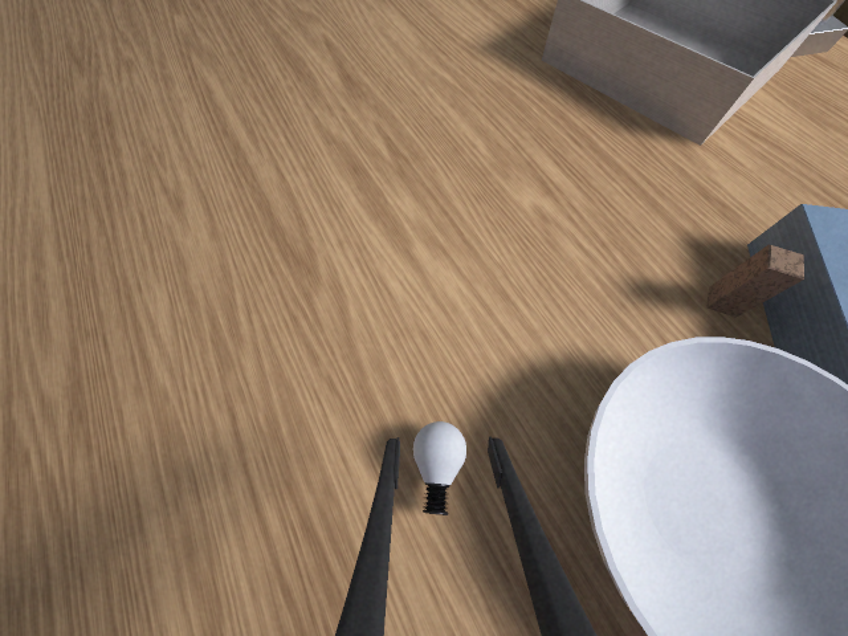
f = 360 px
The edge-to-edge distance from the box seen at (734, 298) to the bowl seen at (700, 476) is 4.9 centimetres.
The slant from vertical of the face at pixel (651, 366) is 21°.
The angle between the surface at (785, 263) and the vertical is 90°.
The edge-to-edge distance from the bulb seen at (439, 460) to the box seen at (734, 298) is 19.7 centimetres.
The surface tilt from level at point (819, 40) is 90°.
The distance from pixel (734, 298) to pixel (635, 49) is 23.7 centimetres.
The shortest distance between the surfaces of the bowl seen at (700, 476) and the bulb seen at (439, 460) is 5.8 centimetres.
